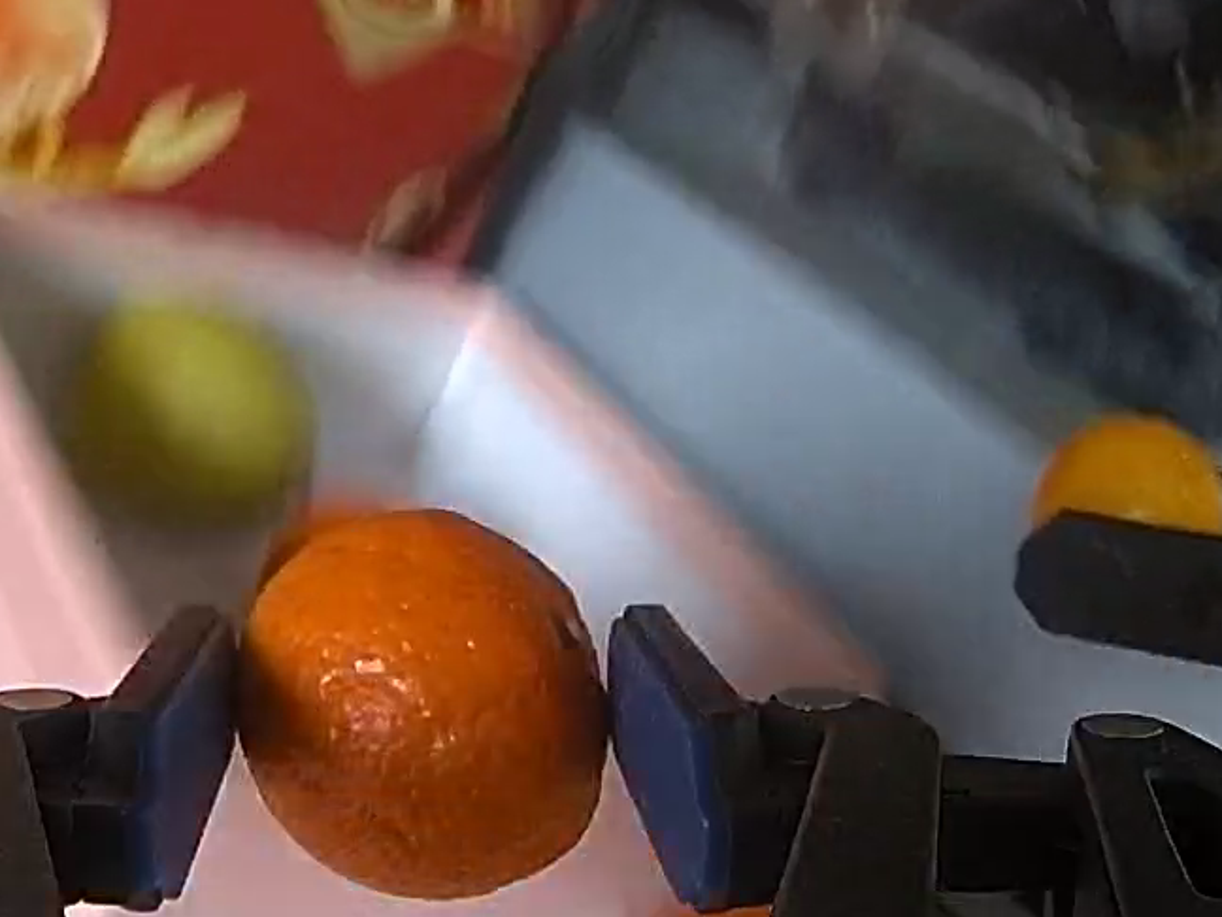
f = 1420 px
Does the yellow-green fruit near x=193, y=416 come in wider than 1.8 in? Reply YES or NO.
YES
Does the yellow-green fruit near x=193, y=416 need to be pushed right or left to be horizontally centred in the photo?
right
